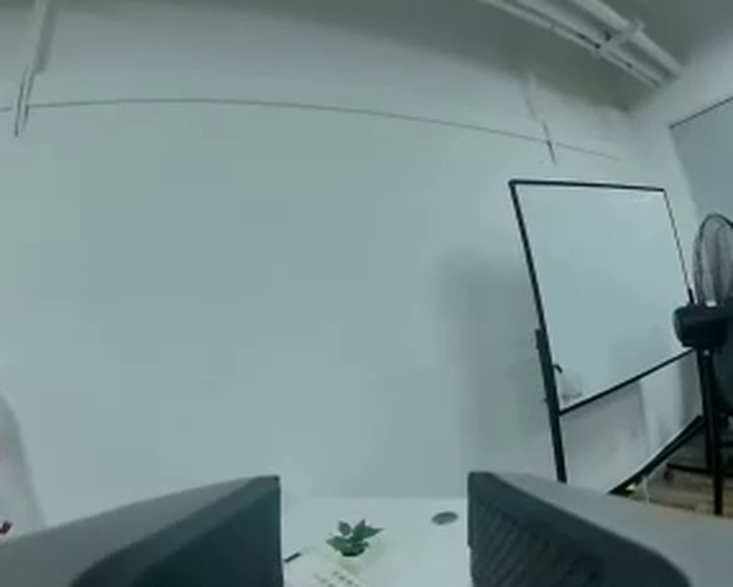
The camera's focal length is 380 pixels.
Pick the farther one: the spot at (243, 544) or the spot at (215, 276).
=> spot at (215, 276)
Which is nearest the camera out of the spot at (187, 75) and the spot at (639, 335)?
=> spot at (187, 75)
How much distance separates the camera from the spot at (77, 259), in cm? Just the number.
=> 97.4
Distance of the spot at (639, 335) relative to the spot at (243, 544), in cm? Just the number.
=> 188.2
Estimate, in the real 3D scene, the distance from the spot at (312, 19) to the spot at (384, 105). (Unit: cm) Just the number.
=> 52.5
